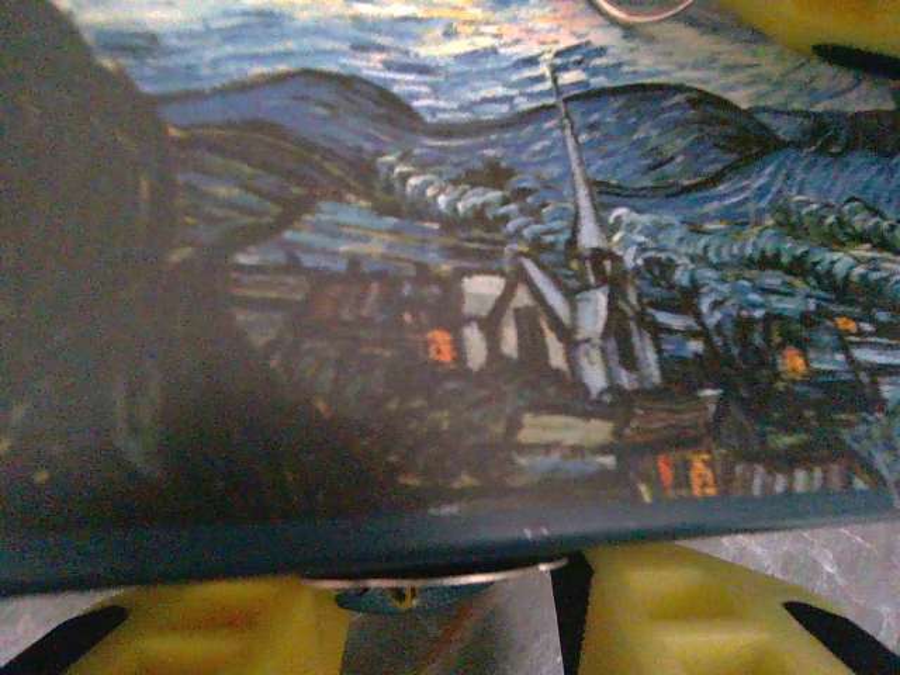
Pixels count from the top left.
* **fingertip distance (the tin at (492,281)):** 5.1 centimetres
